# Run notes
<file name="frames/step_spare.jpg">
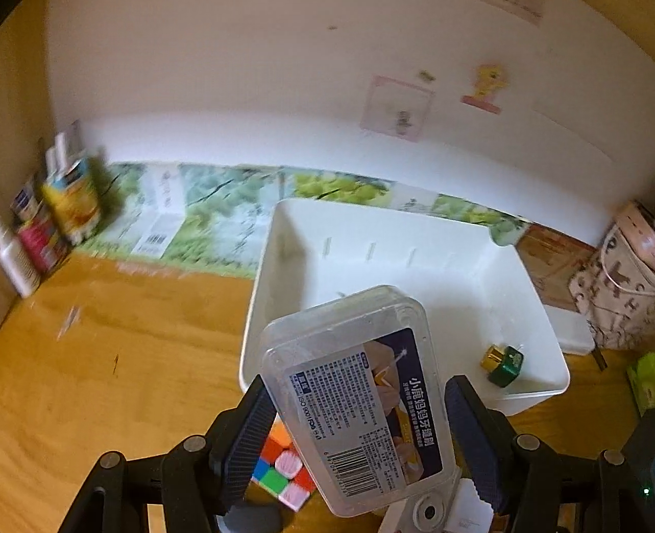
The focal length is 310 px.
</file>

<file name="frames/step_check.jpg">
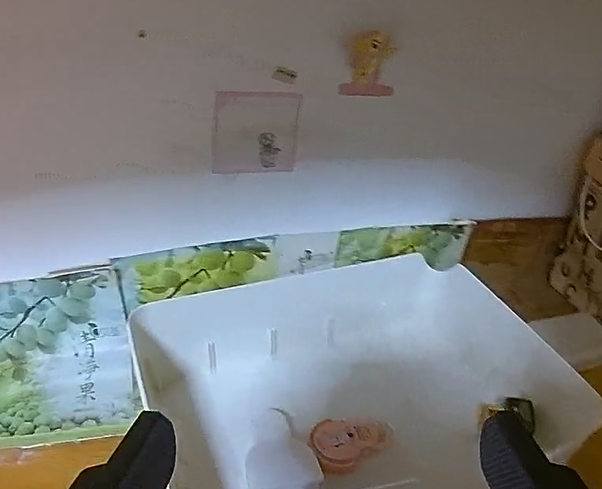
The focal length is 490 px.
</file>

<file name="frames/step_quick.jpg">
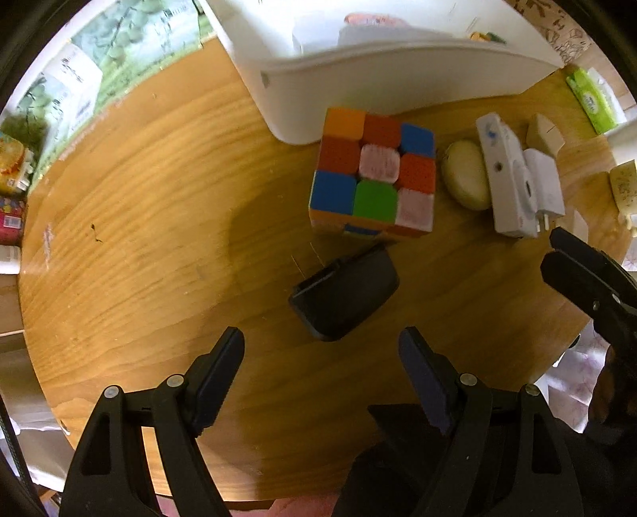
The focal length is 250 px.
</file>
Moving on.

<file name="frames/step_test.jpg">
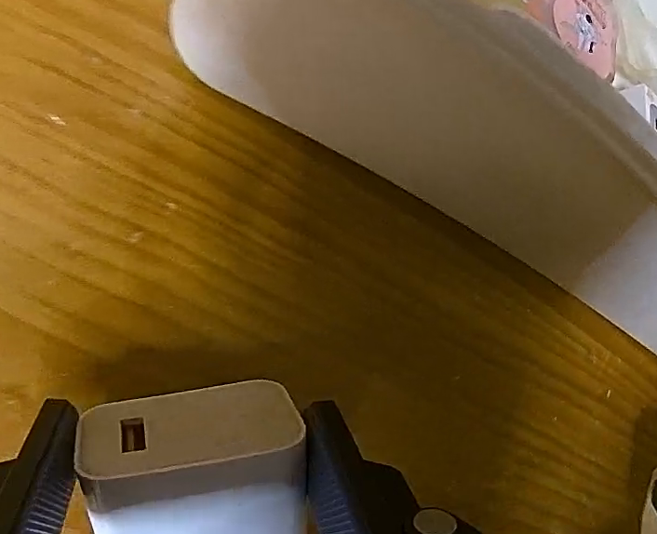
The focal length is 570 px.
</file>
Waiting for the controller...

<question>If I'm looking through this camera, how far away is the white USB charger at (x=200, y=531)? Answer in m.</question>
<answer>Roughly 0.097 m.</answer>
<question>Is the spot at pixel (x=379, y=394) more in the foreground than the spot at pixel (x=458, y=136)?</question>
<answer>No.</answer>
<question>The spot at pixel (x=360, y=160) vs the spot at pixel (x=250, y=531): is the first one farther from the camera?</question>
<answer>Yes.</answer>
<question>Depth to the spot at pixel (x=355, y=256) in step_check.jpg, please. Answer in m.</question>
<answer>Roughly 0.481 m.</answer>
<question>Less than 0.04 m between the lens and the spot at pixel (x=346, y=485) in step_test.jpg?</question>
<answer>No.</answer>
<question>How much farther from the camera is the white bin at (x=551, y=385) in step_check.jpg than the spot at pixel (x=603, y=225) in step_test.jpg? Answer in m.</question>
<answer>0.214 m.</answer>
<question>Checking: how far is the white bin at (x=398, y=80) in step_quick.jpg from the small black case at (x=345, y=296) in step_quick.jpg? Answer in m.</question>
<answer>Roughly 0.132 m.</answer>
